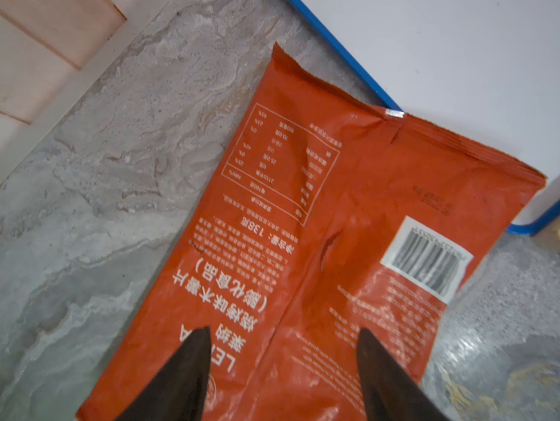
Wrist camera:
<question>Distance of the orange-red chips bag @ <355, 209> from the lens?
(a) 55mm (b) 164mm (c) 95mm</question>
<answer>b</answer>
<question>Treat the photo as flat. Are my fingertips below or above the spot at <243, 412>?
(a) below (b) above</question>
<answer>b</answer>
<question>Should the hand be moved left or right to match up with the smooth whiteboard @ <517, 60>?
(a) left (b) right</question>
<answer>b</answer>
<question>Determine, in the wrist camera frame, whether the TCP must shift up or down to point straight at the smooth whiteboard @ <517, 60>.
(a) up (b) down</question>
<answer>a</answer>
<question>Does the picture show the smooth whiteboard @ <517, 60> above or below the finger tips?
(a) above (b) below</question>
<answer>a</answer>
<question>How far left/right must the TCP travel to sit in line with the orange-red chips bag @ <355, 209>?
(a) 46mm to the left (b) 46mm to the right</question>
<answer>b</answer>
